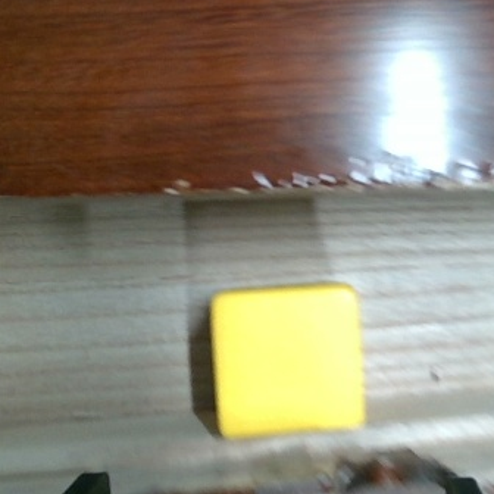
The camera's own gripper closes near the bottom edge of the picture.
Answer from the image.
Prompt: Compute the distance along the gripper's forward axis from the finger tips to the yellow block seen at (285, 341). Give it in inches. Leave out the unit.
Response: 1.6

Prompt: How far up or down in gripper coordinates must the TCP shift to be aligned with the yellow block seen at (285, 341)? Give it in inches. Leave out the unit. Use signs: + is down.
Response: -1.4

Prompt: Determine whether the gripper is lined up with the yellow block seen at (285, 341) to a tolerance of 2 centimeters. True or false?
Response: false

